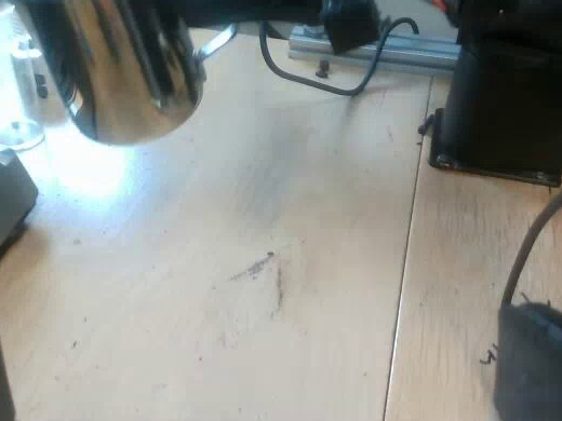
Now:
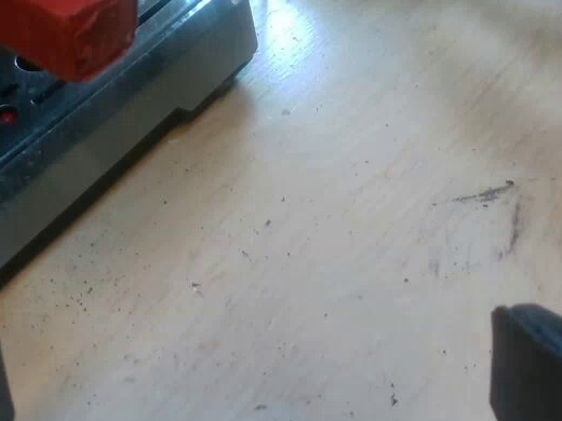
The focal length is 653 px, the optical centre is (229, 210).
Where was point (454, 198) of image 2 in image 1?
[229, 278]
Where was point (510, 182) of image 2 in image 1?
[270, 253]
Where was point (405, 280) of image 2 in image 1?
[199, 358]
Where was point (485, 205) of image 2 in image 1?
[254, 277]
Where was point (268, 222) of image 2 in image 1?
[75, 344]
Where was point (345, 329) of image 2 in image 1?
[155, 418]
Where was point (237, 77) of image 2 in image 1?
[25, 222]
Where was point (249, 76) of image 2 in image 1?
[37, 218]
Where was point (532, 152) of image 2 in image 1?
[283, 224]
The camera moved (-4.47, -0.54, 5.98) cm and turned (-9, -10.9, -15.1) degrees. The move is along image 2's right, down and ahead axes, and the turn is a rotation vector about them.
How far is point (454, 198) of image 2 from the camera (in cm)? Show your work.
Same point in image 1: (229, 278)
Lens distortion: small
With the camera's turn undone = (229, 278) rotated by (9, 10.9, 15.1) degrees = (349, 190)
Shift in x = 349 - 454 = -105 px
Pixels from centre = 349 - 229 = 120 px
Depth = (focal length * move right - pixels from centre * move ahead) / shift = (653 * (-4.47) - 120 * 5.98) / (-105) = (-2918.91 - 717.6) / (-105) = -3636.51 / (-105) = 34.6 cm
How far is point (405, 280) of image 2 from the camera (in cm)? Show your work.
Same point in image 1: (199, 358)
Lens distortion: small
With the camera's turn undone = (199, 358) rotated by (9, 10.9, 15.1) degrees = (298, 258)
Shift in x = 298 - 405 = -107 px
Pixels from centre = 298 - 229 = 69 px
Depth = (focal length * move right - pixels from centre * move ahead) / shift = (653 * (-4.47) - 69 * 5.98) / (-107) = (-2918.91 - 412.62) / (-107) = -3331.53 / (-107) = 31.1 cm
